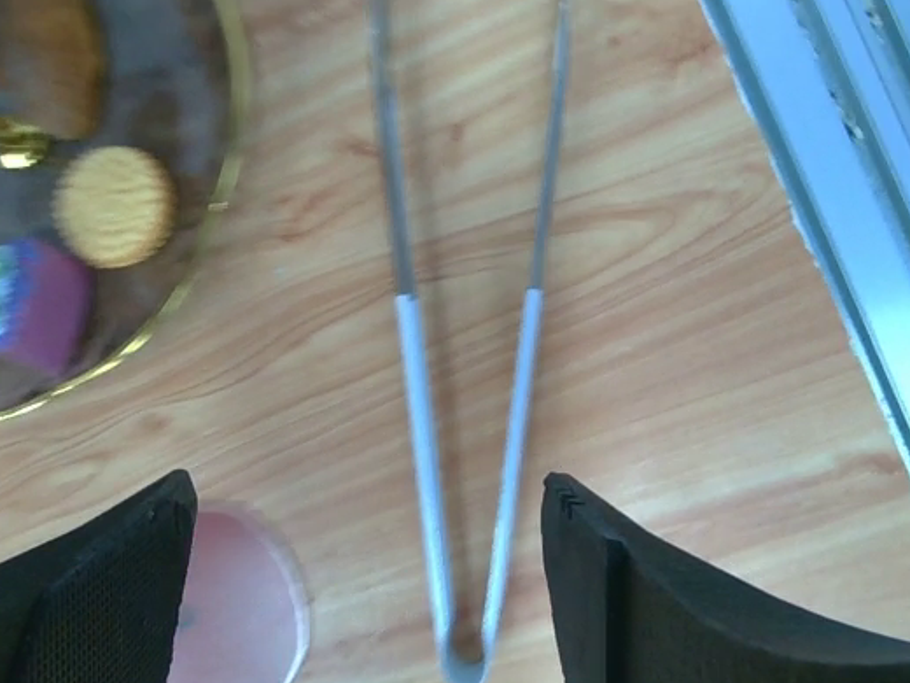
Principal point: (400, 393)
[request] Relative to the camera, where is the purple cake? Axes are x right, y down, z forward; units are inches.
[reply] -5.8, -1.3, 11.0
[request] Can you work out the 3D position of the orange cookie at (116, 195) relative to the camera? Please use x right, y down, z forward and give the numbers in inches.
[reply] -4.5, -3.1, 11.9
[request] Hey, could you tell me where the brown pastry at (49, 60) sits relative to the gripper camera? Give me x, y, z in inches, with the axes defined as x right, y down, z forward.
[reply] -5.5, -5.2, 11.7
